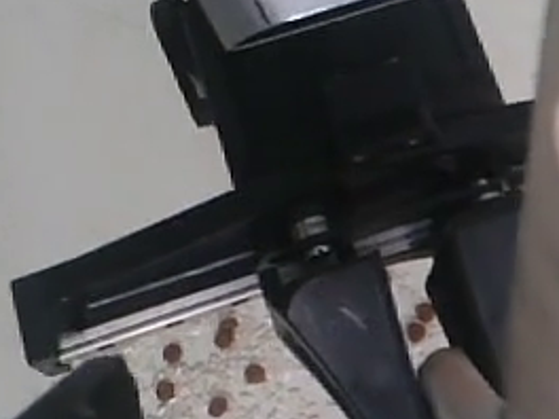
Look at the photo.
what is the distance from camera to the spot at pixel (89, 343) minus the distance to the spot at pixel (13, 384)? Around -27 centimeters, I think.
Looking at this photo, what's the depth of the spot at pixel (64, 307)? It's about 19 centimeters away.
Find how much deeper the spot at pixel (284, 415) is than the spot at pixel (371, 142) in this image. About 24 centimeters.
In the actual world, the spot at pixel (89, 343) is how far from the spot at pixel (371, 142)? approx 6 centimeters
